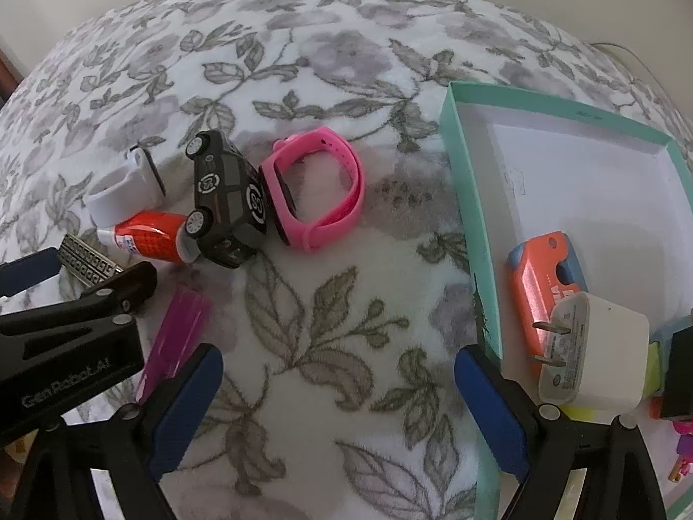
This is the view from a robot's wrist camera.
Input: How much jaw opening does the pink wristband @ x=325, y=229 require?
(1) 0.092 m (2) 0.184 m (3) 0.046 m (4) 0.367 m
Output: 3
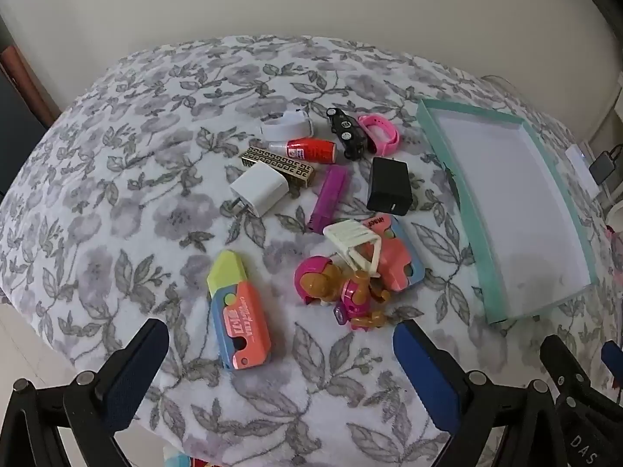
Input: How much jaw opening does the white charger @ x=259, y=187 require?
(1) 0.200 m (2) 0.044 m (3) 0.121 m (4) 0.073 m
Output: 2
